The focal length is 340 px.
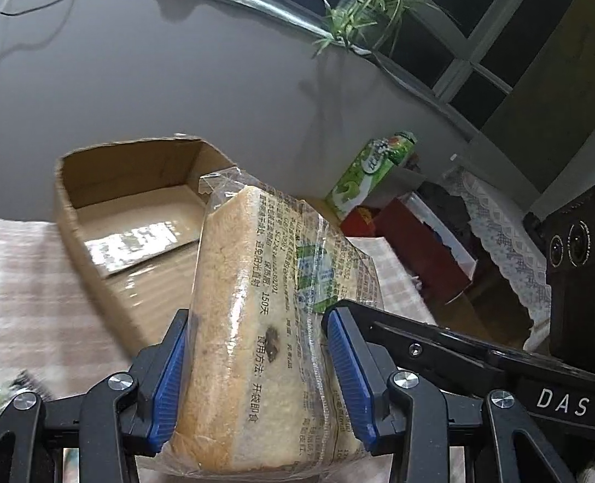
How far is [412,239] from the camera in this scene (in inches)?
32.98

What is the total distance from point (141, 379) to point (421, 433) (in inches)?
2.72

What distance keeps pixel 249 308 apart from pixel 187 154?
0.257 m

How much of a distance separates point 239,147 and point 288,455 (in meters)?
0.716

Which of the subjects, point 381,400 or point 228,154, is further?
point 228,154

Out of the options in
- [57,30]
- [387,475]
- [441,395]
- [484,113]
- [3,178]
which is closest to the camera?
[441,395]

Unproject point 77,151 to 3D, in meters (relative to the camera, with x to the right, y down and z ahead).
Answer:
(-0.168, -0.070, 0.213)

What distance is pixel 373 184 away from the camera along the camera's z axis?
35.42 inches

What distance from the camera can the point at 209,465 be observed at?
0.253ft

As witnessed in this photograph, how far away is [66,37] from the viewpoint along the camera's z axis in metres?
0.380

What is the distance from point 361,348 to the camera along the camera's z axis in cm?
9.7

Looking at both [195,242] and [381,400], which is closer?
[381,400]

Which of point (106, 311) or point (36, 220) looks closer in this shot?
point (106, 311)

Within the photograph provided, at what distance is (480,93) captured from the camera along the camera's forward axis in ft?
5.886

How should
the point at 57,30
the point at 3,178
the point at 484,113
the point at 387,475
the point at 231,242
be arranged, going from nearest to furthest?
the point at 231,242 → the point at 387,475 → the point at 57,30 → the point at 3,178 → the point at 484,113

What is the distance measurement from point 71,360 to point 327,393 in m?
0.173

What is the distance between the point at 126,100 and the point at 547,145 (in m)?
1.647

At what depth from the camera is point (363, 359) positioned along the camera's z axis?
92 mm

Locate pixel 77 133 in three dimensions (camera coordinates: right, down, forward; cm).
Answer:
(-41.9, -20.8, 52.1)

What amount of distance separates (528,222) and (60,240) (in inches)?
60.27

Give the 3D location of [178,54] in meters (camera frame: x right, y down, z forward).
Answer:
(-0.208, -0.336, 0.507)

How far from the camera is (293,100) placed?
700 mm

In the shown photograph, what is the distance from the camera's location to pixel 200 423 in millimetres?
82
